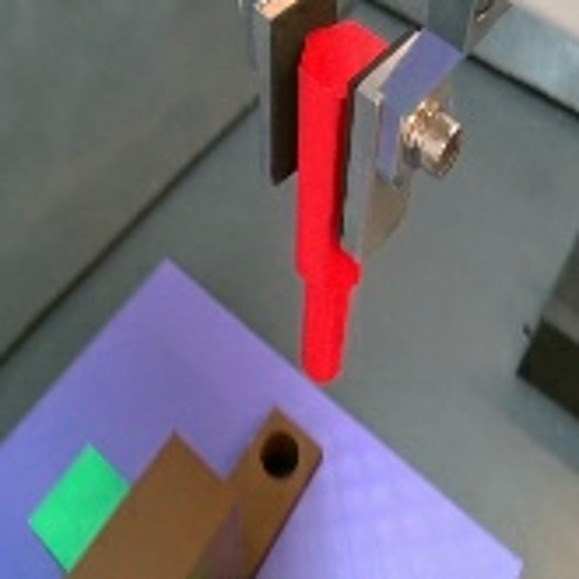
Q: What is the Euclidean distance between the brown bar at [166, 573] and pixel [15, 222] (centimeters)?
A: 25.7 centimeters
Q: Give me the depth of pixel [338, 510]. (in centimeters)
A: 26.5 centimeters
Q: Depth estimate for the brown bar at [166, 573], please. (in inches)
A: 6.8 inches
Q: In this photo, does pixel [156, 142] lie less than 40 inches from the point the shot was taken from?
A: yes
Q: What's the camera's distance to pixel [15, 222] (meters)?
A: 0.361 meters
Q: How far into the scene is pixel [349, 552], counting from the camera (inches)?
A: 10.1 inches
